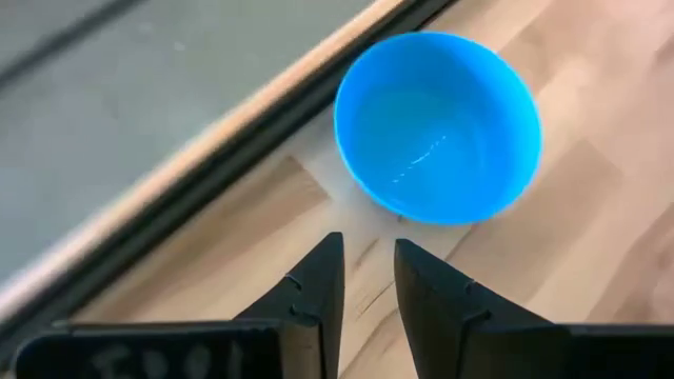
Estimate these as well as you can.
Tell me how far into the scene the spot at (329,103) sits, measured from the camera. Reply in plain English. -> Roughly 240 mm.
Estimate how far from the lens the spot at (630,35) is. Reply in plain English. -> About 271 mm.
Calculate the distance from the spot at (324,97) to the spot at (210,170). Reply in plain English. -> Somewhere around 90 mm.
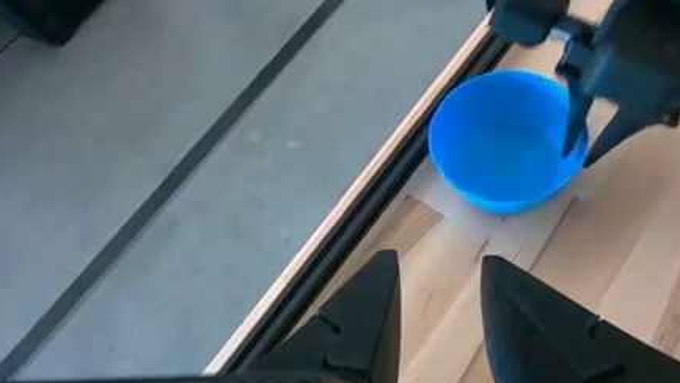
Tell me how far into the scene the spot at (405,325) sits, measured from the camera. Reply in plain English. -> Roughly 393 mm.
Estimate how far from the lens the spot at (252,242) is. Reply in plain English. -> About 1552 mm.
Calculate the distance from the spot at (190,259) to the spot at (405,325). Reply in plain English. -> Somewhere around 1321 mm.
